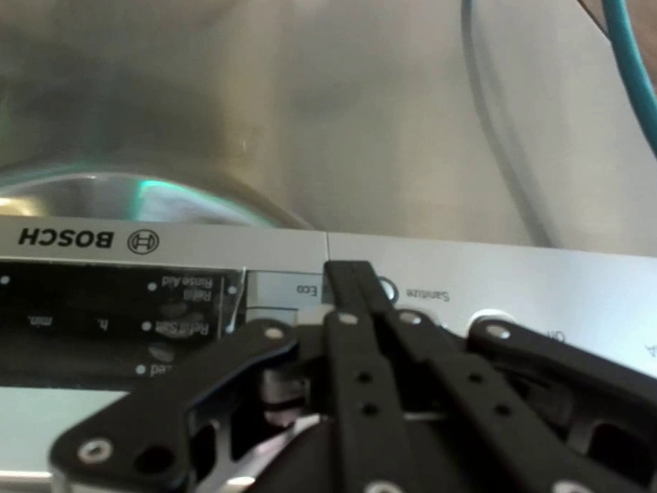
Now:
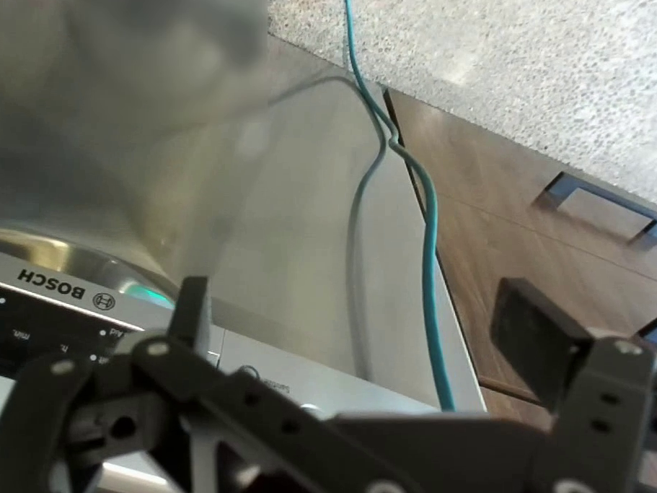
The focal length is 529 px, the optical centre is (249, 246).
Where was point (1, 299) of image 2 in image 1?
[4, 279]
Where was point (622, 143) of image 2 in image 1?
out of view
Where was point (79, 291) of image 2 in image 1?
[106, 237]
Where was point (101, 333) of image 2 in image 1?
[150, 287]
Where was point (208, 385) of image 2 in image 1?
on the gripper
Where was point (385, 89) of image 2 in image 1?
out of view
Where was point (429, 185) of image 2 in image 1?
out of view
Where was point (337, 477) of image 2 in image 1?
on the gripper
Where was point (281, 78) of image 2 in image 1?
out of view
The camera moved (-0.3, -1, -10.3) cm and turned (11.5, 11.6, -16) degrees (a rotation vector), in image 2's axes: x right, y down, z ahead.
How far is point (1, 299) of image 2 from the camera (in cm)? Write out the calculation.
Same point in image 1: (4, 279)
Lens distortion: small
With the camera's turn undone = (4, 279) rotated by (-11.5, -11.6, 16) degrees = (-164, 302)
Shift in x = -164 - 1 = -165 px
Pixels from centre = -164 - 249 = -413 px
Depth = (focal length * move right - pixels from centre * move ahead) / shift = (529 * (-0.3) - (-413) * (-10.3)) / (-165) = (-158.7 - 4253.9) / (-165) = -4412.6 / (-165) = 26.7 cm
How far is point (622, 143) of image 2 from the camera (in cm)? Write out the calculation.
Same point in image 1: out of view, so can't triangulate
Estimated depth ≈ 96.4 cm
